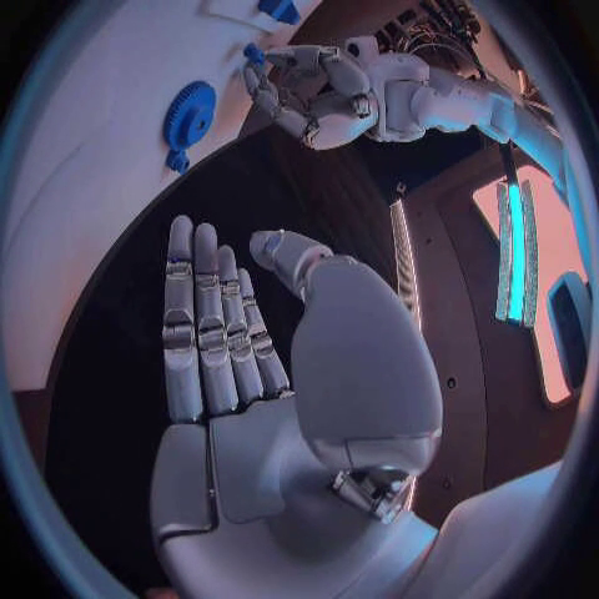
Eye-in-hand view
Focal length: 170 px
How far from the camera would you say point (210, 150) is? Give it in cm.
20.4 cm
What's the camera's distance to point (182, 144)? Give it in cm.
12.3 cm
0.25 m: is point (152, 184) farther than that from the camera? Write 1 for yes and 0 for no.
0
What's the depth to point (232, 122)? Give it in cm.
20.3 cm
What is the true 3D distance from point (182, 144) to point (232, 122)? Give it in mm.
127 mm
